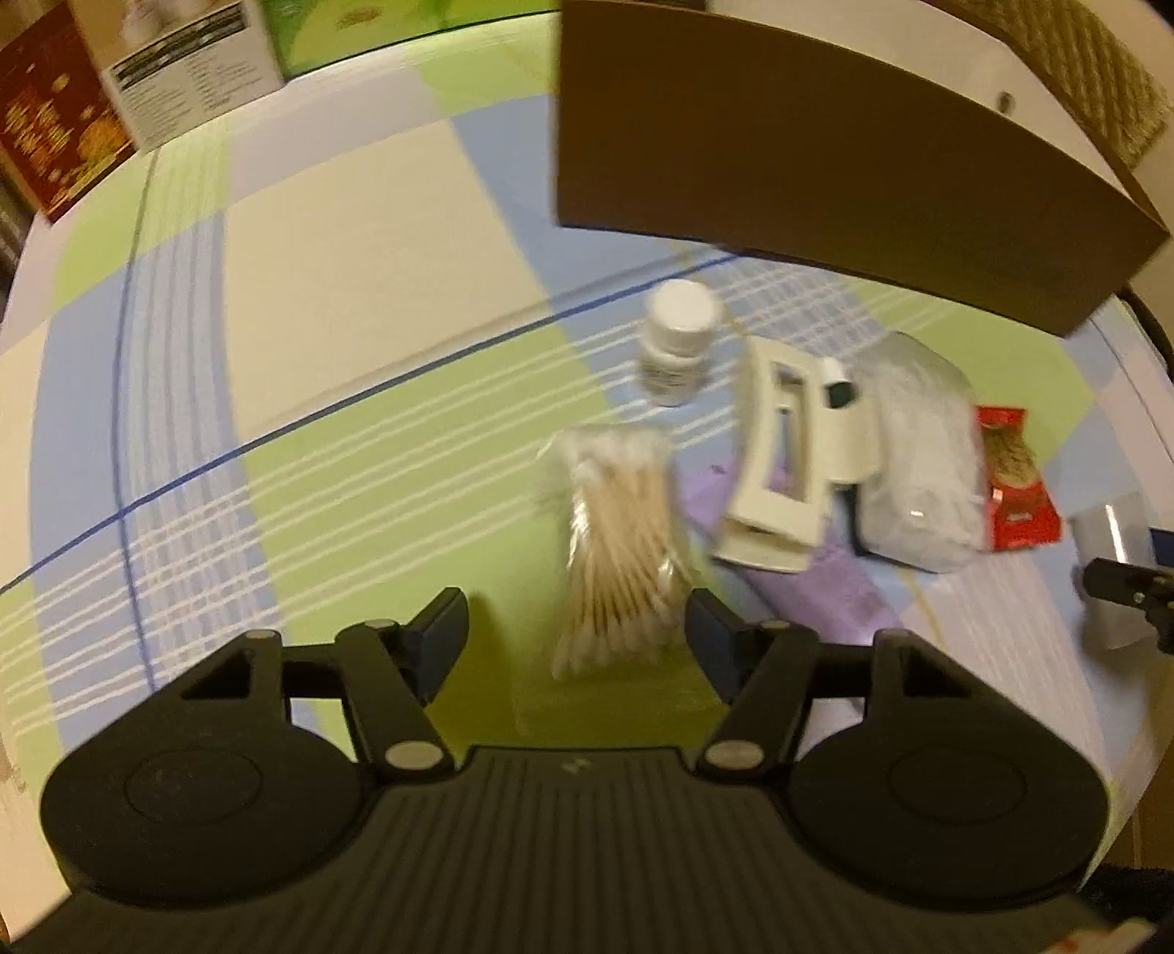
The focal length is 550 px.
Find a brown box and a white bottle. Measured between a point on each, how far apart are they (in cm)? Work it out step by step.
Brown box: at (723, 130), depth ~ 17.9 cm
White bottle: at (682, 319), depth ~ 17.3 cm
Difference in the image plane ~ 8.6 cm
Depth difference = 17.9 - 17.3 = 0.6 cm
Straight-line distance = sqrt(difference in the image plane**2 + depth difference**2) = sqrt(8.6**2 + 0.6**2) = 8.6 cm
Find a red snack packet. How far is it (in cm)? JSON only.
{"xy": [1021, 514], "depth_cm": 17.0}
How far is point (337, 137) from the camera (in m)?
0.273
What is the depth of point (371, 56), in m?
0.318
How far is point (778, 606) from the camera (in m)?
0.167
